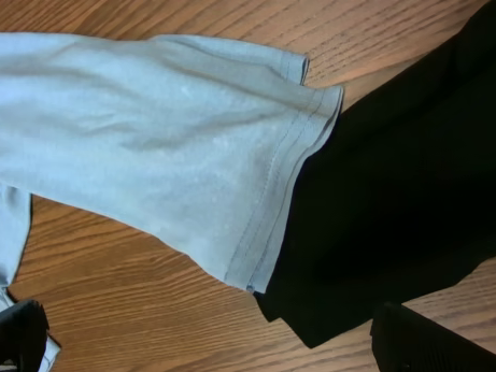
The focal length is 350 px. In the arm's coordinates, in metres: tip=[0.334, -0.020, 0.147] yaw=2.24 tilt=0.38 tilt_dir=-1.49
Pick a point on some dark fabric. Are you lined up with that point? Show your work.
Dark fabric: at (425, 189)
Where the gripper would land: (274, 208)
Offset right in the image ≈ 0.081 m
Offset up in the image ≈ 0.015 m
Image right, in the arm's axes = (cos(yaw), sin(yaw)) = (cos(2.24), sin(2.24)) = (-0.620, 0.784)
Image up, in the arm's axes = (-sin(yaw), cos(yaw)) = (-0.784, -0.620)
Move = offset right * image right + offset up * image up = 0.081 * (-0.620, 0.784) + 0.015 * (-0.784, -0.620) = (-0.062, 0.054) m
New position = tip + move = (0.334, -0.020) + (-0.062, 0.054) = (0.272, 0.034) m
Length of the move = sqrt((-0.062)^2 + 0.054^2) = 0.082 m
Lined up (within 0.02 m)? 0.082 >= 0.02, so no
